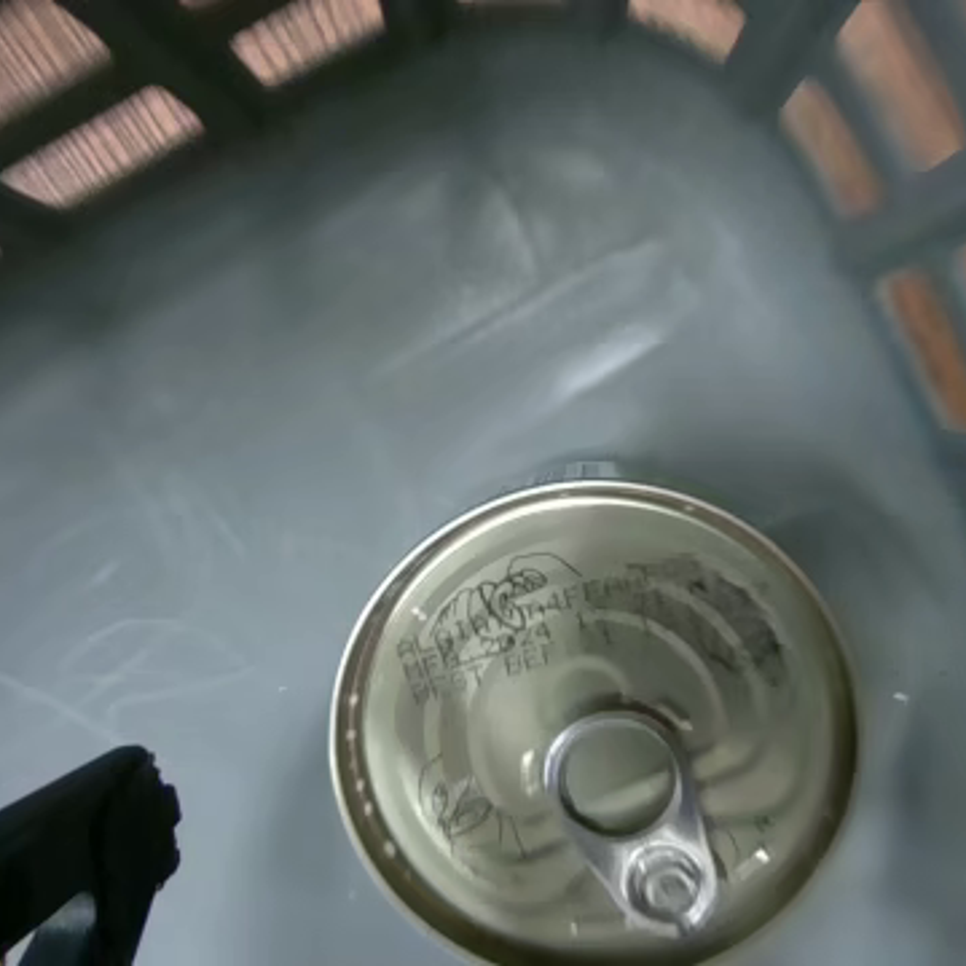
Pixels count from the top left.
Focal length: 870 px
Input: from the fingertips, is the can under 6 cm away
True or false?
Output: True.
